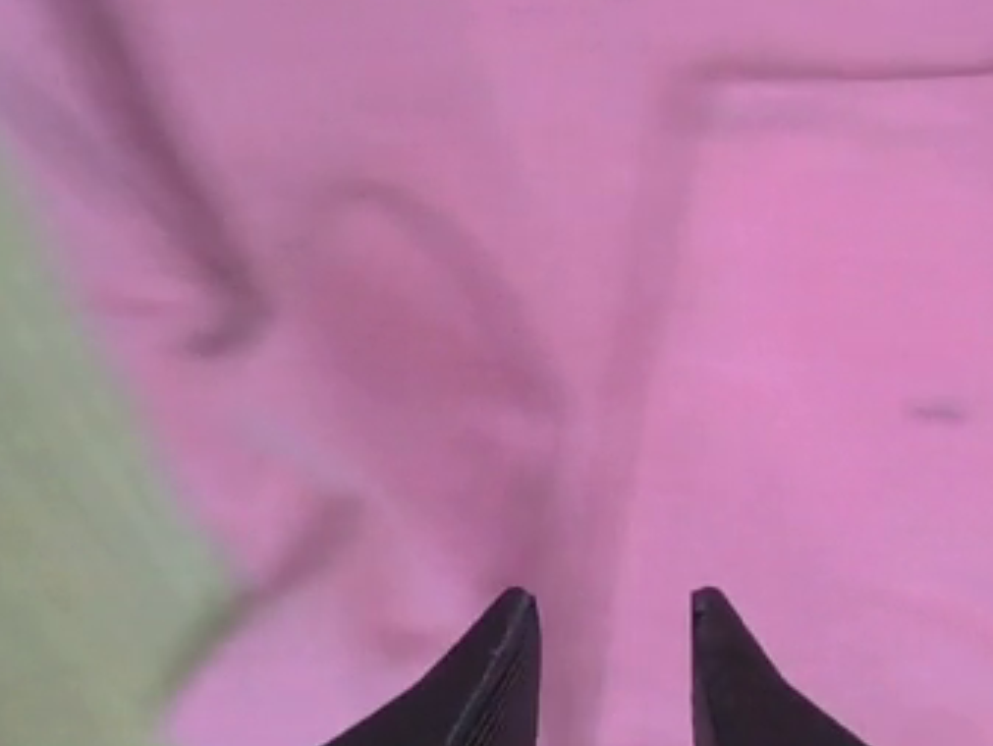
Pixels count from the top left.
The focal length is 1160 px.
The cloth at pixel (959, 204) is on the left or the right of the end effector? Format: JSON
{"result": "right"}

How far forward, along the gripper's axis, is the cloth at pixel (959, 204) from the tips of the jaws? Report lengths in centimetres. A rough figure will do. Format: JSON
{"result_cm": 12}

